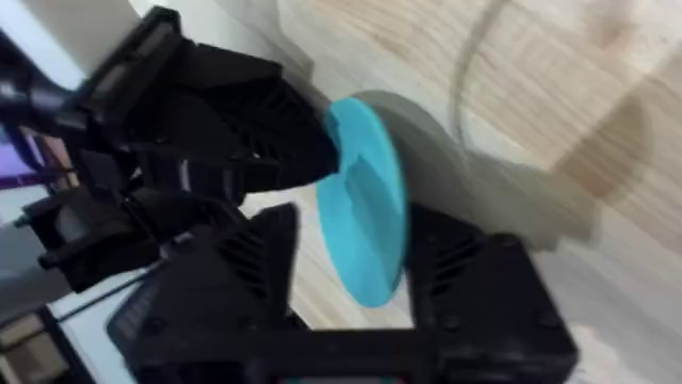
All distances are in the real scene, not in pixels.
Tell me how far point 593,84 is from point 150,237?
14.79 inches

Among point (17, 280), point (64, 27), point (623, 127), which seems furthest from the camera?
point (17, 280)

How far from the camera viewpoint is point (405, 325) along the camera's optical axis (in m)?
0.279

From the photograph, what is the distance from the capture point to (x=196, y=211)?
41.5 cm

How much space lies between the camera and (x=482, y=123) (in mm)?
171

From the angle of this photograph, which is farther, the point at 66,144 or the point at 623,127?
the point at 66,144

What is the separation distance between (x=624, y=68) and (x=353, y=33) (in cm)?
11.9

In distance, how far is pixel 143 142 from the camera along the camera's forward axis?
0.583ft

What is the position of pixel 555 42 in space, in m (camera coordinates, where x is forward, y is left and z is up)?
(0.138, -0.074, 0.051)

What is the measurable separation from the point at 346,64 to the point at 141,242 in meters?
0.278

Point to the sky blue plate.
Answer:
[367, 213]

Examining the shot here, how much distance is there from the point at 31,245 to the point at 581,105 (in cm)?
39.3

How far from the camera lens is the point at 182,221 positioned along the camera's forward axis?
0.407m

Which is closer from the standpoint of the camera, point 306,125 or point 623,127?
point 623,127

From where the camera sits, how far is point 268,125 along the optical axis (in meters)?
0.211

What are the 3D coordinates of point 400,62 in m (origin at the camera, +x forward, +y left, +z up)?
(0.186, -0.026, 0.059)

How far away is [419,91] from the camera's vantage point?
0.609 feet

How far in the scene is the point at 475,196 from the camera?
190 millimetres
